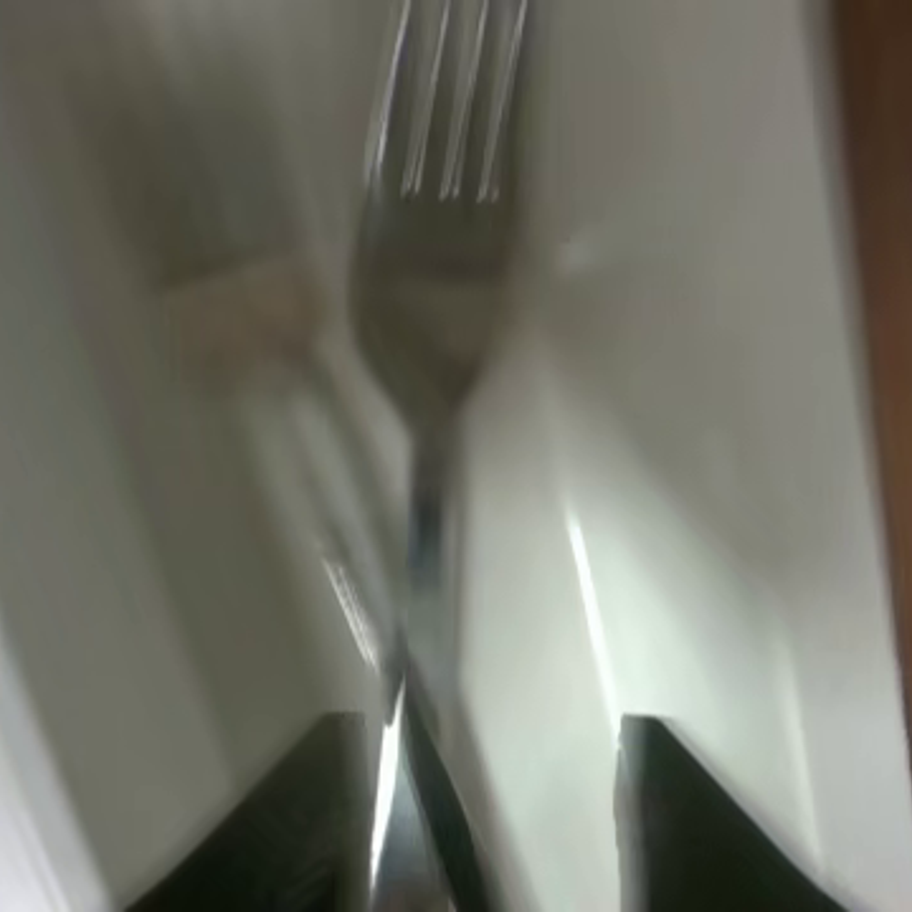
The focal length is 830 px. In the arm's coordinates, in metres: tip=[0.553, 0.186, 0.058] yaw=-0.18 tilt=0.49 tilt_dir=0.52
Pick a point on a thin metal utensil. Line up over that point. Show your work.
Thin metal utensil: at (442, 176)
Spot straight below the gripper: (361, 608)
Offset right in the picture ≈ 0.014 m
Offset up in the picture ≈ 0.077 m
Picture right, in the arm's axes = (cos(yaw), sin(yaw)) = (cos(-0.18), sin(-0.18)) = (0.984, -0.179)
Picture up, in the arm's axes = (-sin(yaw), cos(yaw)) = (0.179, 0.984)
Move = offset right * picture right + offset up * picture up = 0.014 * (0.984, -0.179) + 0.077 * (0.179, 0.984) = (0.028, 0.073) m
New position = tip + move = (0.553, 0.186) + (0.028, 0.073) = (0.581, 0.259) m
Distance to move = sqrt(0.028^2 + 0.073^2) = 0.078 m
Lined up already (within 0.02 m)? 0.078 >= 0.02, so no
